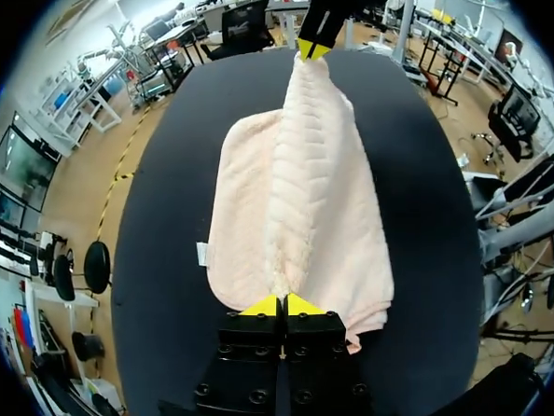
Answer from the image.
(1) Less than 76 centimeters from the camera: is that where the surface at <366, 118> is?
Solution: yes
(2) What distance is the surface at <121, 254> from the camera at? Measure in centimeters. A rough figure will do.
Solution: 28
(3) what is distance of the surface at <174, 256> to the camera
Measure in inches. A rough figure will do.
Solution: 10
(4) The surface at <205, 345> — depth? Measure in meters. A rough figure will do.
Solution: 0.21
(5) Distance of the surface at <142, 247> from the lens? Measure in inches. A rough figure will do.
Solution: 11
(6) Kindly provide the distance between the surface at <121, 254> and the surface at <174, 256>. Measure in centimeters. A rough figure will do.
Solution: 14
